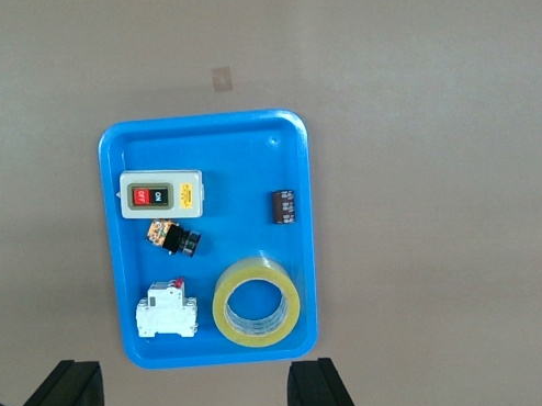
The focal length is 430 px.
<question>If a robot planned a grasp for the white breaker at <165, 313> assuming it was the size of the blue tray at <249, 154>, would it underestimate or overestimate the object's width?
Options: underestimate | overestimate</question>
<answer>overestimate</answer>
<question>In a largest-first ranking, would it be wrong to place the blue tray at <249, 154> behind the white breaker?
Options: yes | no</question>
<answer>yes</answer>
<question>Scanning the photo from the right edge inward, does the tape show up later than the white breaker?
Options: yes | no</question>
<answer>no</answer>
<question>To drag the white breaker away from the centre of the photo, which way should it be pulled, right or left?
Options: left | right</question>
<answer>left</answer>
